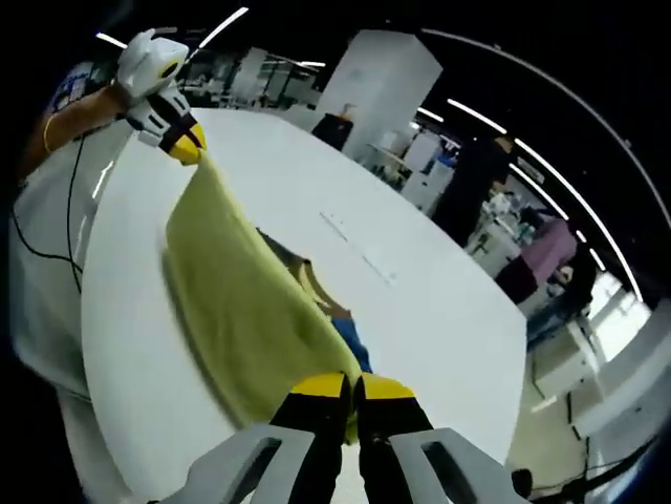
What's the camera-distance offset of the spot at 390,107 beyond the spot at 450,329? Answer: 6.9ft
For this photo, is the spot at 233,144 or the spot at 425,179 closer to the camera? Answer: The spot at 233,144
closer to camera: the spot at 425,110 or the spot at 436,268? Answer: The spot at 436,268
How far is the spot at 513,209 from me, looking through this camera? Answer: 13.3ft
